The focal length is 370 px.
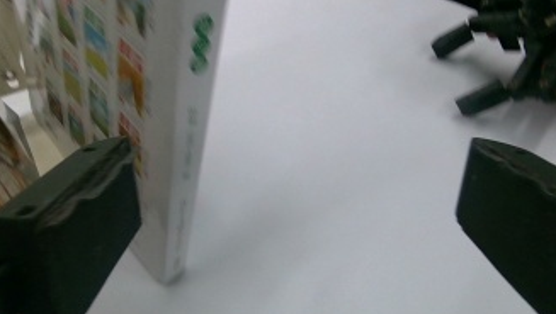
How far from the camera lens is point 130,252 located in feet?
0.755

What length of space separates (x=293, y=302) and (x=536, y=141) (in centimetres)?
27.0

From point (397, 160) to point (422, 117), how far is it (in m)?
0.065

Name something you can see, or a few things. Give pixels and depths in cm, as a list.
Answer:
- magazine [160, 100]: 14.5 cm

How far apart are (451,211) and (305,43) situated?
0.233m

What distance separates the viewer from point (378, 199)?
0.272m

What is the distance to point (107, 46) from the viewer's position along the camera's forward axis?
16.2cm

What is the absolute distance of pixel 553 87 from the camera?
0.298m

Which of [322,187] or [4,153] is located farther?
[322,187]

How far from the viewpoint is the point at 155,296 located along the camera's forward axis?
0.702 ft

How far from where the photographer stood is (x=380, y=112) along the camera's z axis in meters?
0.337

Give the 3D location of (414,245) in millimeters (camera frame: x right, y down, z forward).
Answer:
(92, 60, 250)

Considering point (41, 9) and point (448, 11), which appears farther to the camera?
point (448, 11)

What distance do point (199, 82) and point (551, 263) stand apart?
0.118m

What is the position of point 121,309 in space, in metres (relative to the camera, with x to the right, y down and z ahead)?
(-0.089, 0.087, 0.207)

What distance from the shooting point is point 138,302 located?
21.1 centimetres

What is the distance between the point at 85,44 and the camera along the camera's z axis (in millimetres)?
178
